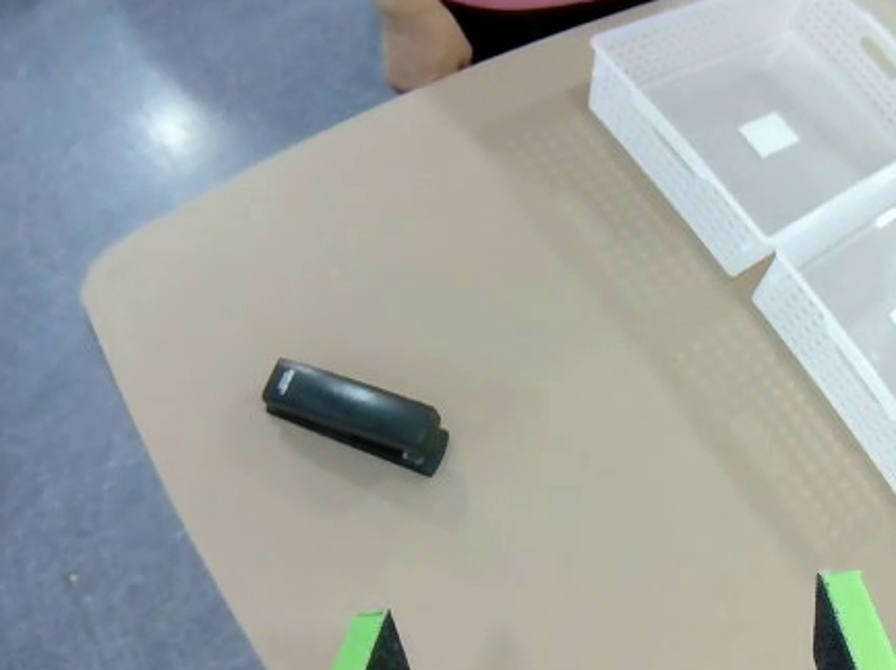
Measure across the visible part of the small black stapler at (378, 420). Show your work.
Physical size ≈ 12.1 cm
Opposite edges: (269, 378), (446, 447)
Size in the image = √((446 − 269)² + (447 − 378)²) = 190 px
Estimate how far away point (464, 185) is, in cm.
55.7
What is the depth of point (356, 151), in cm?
55.3
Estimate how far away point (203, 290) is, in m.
0.497
